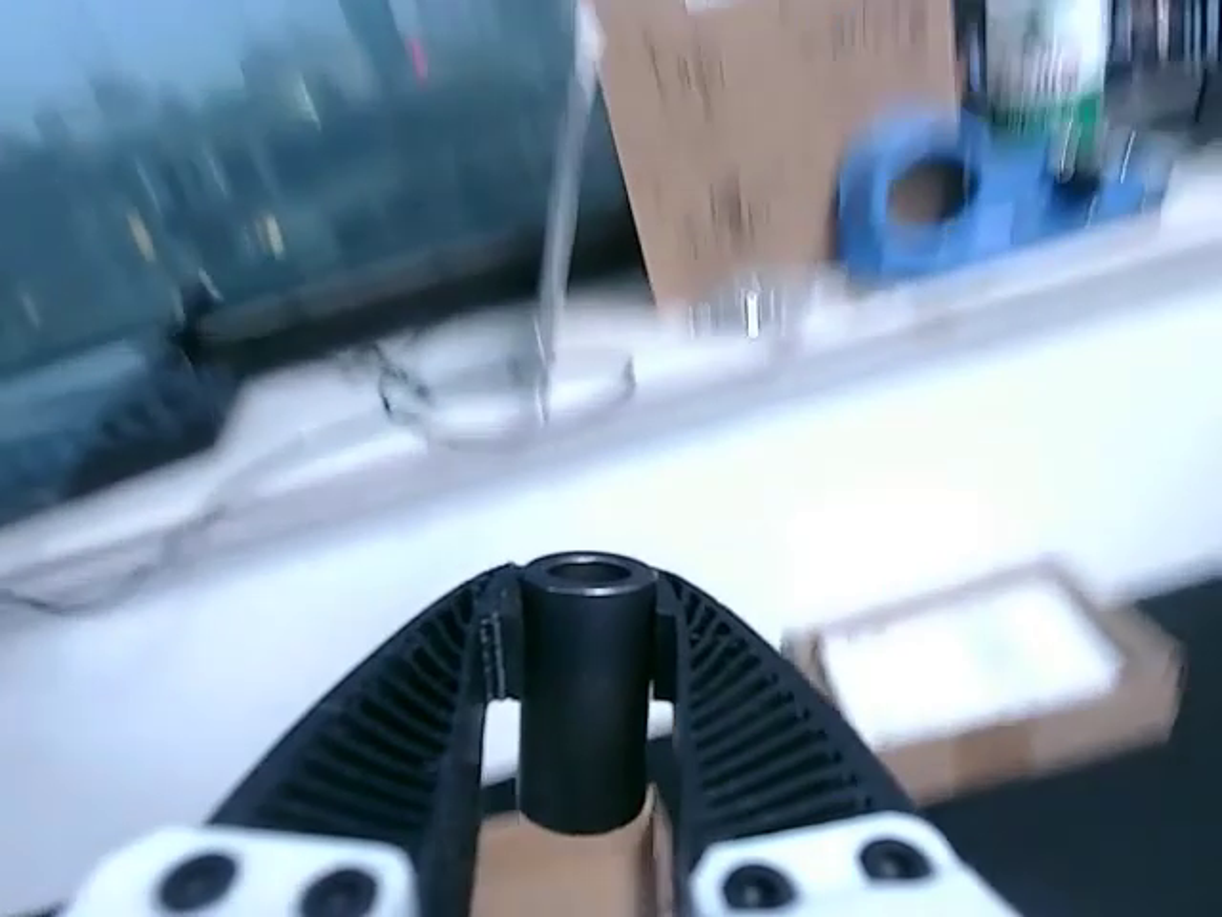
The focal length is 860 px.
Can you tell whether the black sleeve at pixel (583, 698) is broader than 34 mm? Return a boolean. False
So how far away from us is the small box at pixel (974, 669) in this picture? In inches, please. 20.9 in
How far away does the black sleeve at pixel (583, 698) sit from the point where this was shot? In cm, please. 12.3 cm
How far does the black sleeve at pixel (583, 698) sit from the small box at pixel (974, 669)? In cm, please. 48.0 cm
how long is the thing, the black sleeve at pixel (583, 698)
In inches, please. 1.6 in
